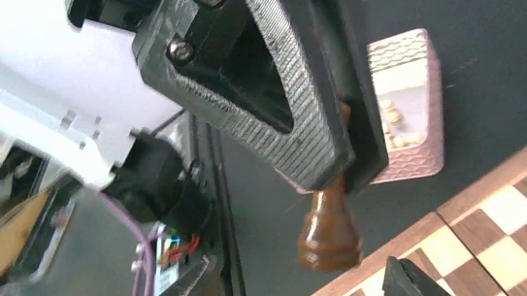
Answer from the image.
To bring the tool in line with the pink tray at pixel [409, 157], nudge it right.
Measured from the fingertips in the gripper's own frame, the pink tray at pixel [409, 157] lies 0.102 m right, 0.092 m down and 0.246 m forward.
